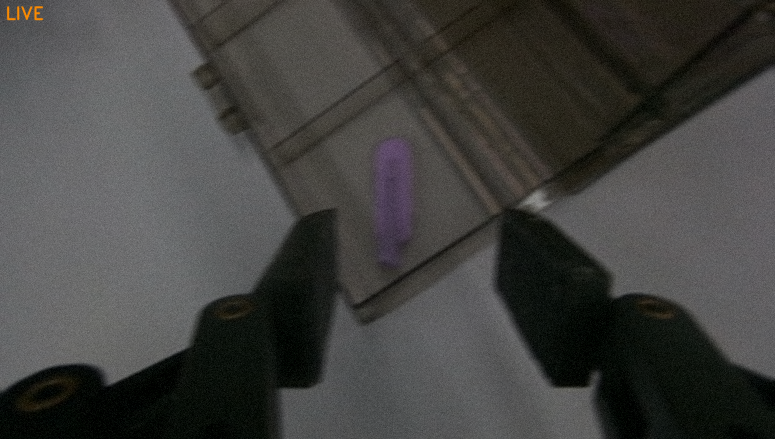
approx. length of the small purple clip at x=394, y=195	5 cm
